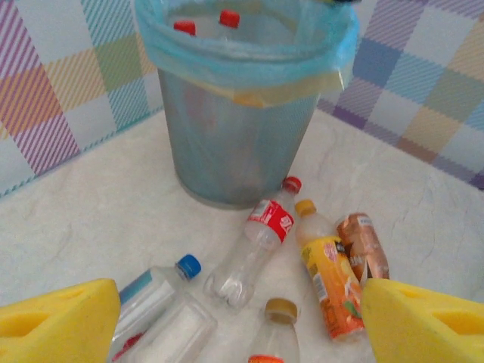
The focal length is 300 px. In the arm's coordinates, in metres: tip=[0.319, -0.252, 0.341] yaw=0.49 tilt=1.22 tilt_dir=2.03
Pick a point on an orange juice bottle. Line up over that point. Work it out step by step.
Orange juice bottle: at (335, 281)
Where the gripper would land: below the image
Error right in the image ~ 0.146 m
Error up in the image ~ 0.129 m
Image right, in the arm's axes = (cos(yaw), sin(yaw)) = (cos(0.49), sin(0.49)) = (0.882, 0.471)
Image up, in the arm's axes = (-sin(yaw), cos(yaw)) = (-0.471, 0.882)
Move = error right * image right + error up * image up = 0.146 * (0.882, 0.471) + 0.129 * (-0.471, 0.882) = (0.068, 0.183) m
Goal = tip + move = (0.319, -0.252) + (0.068, 0.183) = (0.387, -0.069) m
Length of the move = sqrt(0.068**2 + 0.183**2) = 0.195 m
Lined up before moving (within 0.02 m)? 0.195 >= 0.02, so no
